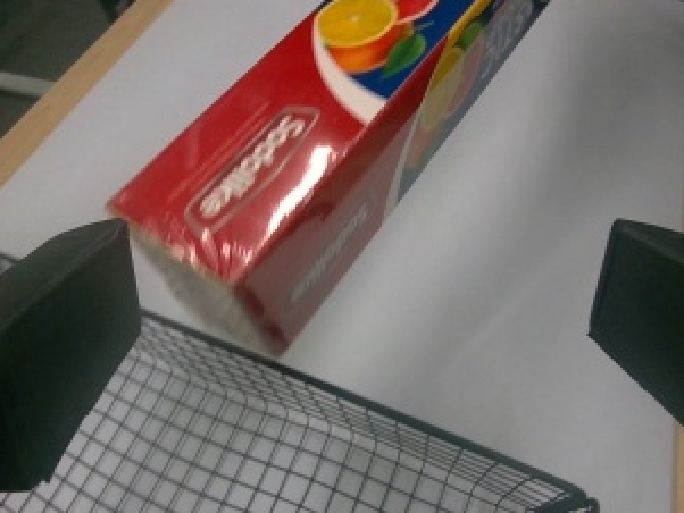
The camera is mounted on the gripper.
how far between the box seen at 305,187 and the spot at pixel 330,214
Roughly 15 millimetres

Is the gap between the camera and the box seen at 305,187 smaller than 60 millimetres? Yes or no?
No

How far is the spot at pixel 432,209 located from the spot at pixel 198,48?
Roughly 303 millimetres

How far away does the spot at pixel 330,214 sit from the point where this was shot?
Roughly 144 millimetres

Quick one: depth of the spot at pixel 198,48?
Roughly 486 millimetres

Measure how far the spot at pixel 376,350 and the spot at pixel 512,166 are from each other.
Roughly 174 millimetres

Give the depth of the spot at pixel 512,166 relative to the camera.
Roughly 362 millimetres

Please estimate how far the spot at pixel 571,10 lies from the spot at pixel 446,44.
Roughly 385 millimetres

